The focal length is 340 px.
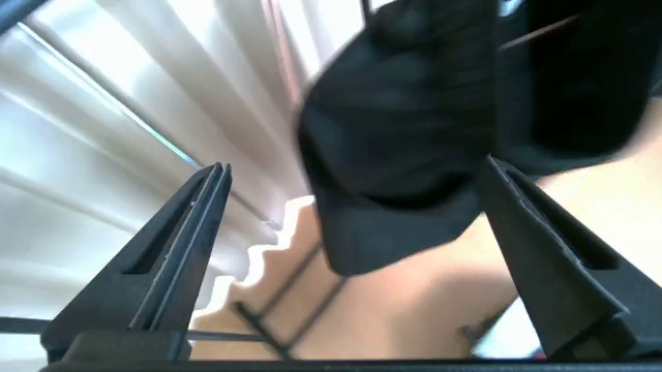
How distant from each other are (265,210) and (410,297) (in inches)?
24.26

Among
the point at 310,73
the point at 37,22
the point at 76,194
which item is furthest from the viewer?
the point at 310,73

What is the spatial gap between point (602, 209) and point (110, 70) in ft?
5.050

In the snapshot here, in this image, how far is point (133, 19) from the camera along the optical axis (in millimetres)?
612

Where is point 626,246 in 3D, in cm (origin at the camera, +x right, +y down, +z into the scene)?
(101.4, 20.5, 114.0)

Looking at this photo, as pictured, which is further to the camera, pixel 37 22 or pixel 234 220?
pixel 234 220

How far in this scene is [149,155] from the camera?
77.4cm

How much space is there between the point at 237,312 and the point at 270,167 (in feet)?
1.996

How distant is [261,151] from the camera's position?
1.110 m

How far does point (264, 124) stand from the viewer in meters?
1.021

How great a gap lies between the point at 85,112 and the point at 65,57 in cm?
10.4

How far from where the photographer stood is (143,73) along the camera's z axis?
67.8 centimetres

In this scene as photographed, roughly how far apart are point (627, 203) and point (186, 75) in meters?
1.484

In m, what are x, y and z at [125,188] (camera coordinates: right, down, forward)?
(-0.471, 0.006, 0.786)

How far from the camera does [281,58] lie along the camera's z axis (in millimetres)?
960

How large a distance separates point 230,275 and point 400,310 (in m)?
0.682

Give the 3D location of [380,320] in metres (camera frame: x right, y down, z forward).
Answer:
(0.189, 0.487, 1.220)

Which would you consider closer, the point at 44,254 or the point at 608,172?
the point at 44,254

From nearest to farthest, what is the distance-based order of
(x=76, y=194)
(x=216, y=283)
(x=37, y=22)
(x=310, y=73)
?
(x=37, y=22)
(x=76, y=194)
(x=310, y=73)
(x=216, y=283)

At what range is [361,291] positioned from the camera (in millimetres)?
1279

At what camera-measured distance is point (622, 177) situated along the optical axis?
4.060 ft

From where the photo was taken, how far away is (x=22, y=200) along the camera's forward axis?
636 millimetres
